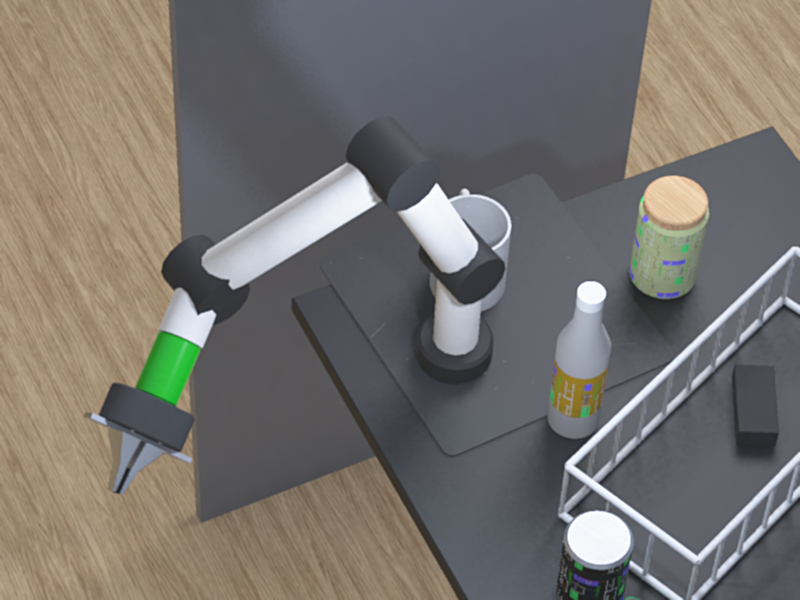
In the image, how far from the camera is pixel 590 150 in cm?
369.1

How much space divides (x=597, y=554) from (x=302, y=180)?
894 millimetres

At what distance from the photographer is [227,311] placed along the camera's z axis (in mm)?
2804

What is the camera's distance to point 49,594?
12.703ft

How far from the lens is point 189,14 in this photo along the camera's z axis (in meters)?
3.099

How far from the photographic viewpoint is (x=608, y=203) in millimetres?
3175

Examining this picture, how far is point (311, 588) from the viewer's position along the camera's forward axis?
389.3 centimetres

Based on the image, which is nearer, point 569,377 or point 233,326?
point 569,377

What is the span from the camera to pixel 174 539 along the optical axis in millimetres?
3939

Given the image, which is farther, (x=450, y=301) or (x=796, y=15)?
(x=796, y=15)

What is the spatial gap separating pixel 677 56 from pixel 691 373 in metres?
1.719

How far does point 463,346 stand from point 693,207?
312 millimetres

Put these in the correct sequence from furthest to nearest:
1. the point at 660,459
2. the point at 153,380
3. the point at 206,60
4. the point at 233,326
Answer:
1. the point at 233,326
2. the point at 206,60
3. the point at 660,459
4. the point at 153,380

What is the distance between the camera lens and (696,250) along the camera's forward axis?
302.6cm

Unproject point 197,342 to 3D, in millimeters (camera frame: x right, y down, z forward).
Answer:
(-217, 46, 2777)

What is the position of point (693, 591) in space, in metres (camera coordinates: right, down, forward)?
(0.321, 0.319, 2.835)

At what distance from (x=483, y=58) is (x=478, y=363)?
594 mm
